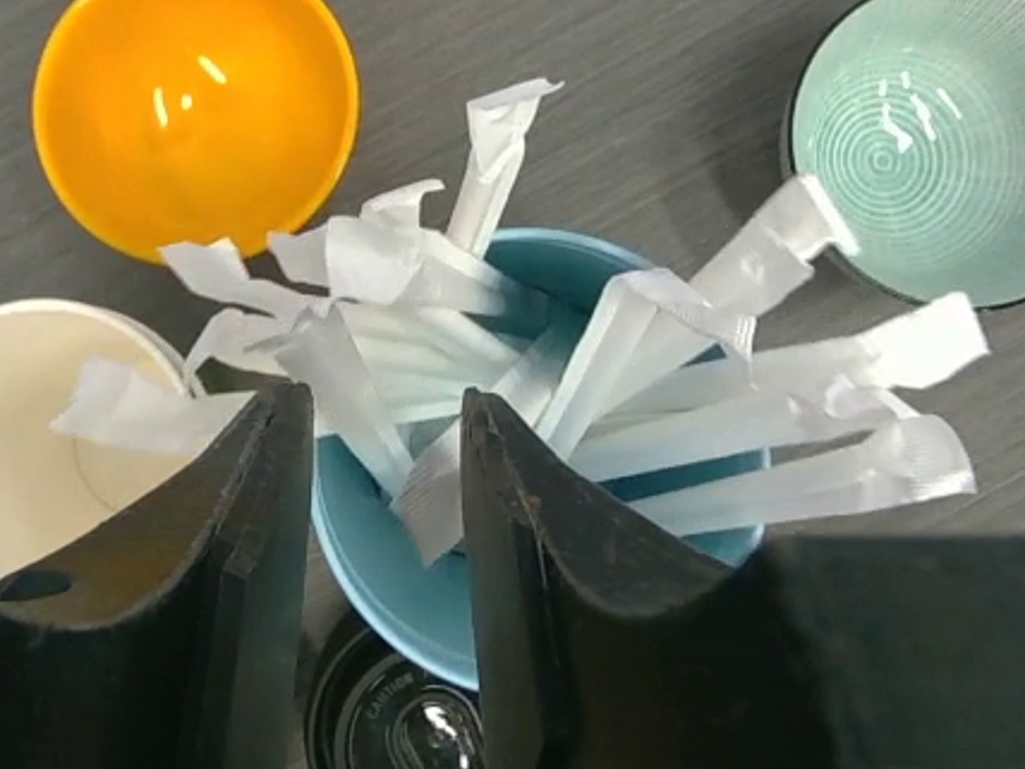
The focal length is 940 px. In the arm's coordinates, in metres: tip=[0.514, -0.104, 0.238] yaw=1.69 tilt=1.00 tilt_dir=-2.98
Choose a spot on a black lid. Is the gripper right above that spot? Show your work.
Black lid: pixel (393, 734)
Where the gripper would land: (400, 405)
Error right in the picture ≈ -0.009 m
Error up in the picture ≈ -0.109 m
Picture right, in the arm's axes = (cos(yaw), sin(yaw)) = (cos(1.69), sin(1.69)) = (-0.119, 0.993)
Picture up, in the arm's axes = (-sin(yaw), cos(yaw)) = (-0.993, -0.119)
Move = error right × picture right + error up × picture up = -0.009 × (-0.119, 0.993) + (-0.109) × (-0.993, -0.119) = (0.109, 0.004) m
New position = tip + move = (0.514, -0.104) + (0.109, 0.004) = (0.623, -0.100) m
Length of the move = √(0.109² + 0.004²) = 0.109 m
Lined up (within 0.02 m)? 0.109 ≥ 0.02, so no
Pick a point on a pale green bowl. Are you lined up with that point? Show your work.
Pale green bowl: pixel (959, 118)
Where the gripper would land: (400, 405)
Error right in the picture ≈ 0.196 m
Error up in the picture ≈ 0.103 m
Picture right, in the arm's axes = (cos(yaw), sin(yaw)) = (cos(1.69), sin(1.69)) = (-0.119, 0.993)
Picture up, in the arm's axes = (-sin(yaw), cos(yaw)) = (-0.993, -0.119)
Move = error right × picture right + error up × picture up = 0.196 × (-0.119, 0.993) + 0.103 × (-0.993, -0.119) = (-0.126, 0.182) m
New position = tip + move = (0.514, -0.104) + (-0.126, 0.182) = (0.388, 0.078) m
Length of the move = √((-0.126)² + 0.182²) = 0.221 m
Lined up (within 0.02 m)? 0.221 ≥ 0.02, so no
